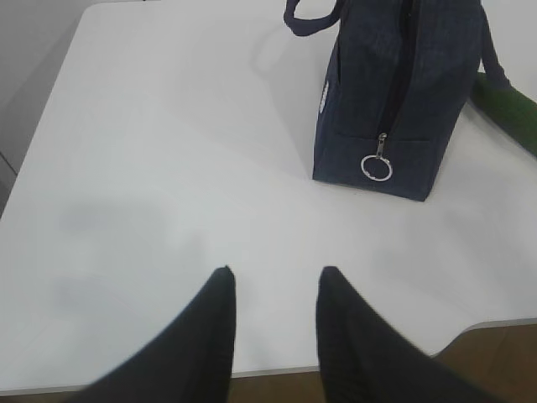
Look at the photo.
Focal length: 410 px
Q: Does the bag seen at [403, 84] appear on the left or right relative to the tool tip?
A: right
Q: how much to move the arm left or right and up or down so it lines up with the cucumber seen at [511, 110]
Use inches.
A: 7.6 inches right / 0.5 inches up
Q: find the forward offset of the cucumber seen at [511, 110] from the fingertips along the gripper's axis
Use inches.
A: approx. 9.4 inches
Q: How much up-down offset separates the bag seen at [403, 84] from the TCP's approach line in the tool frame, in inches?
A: 1.8 inches up
